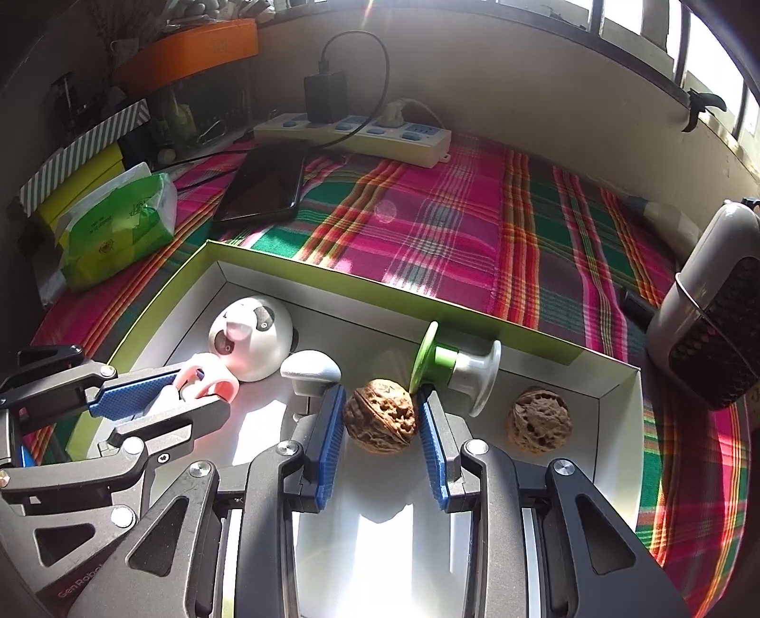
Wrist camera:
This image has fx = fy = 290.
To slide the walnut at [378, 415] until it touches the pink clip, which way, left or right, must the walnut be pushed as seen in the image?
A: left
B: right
A
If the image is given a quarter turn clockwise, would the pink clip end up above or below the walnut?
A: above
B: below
A
